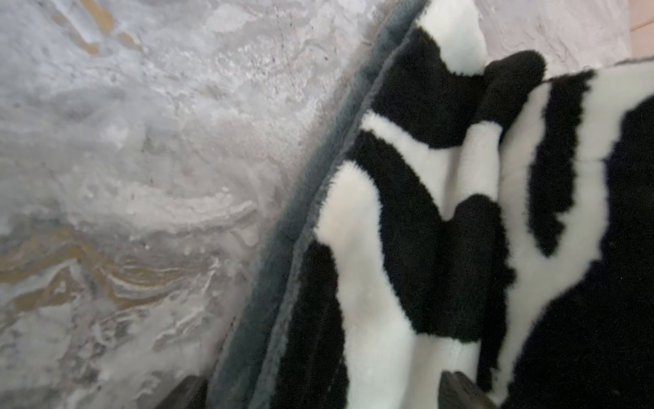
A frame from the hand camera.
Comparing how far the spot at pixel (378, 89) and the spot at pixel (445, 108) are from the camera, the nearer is the spot at pixel (378, 89).
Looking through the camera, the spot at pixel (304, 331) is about 103 mm away.
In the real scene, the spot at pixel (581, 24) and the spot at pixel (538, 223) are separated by 272 mm, point to point.
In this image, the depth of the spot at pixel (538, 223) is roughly 130 mm.
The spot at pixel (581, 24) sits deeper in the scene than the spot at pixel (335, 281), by 178 mm.
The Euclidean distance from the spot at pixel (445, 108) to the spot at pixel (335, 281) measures 96 mm.
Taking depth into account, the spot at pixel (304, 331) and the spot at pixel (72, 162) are 82 mm apart.
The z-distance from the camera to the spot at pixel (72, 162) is 81 mm.
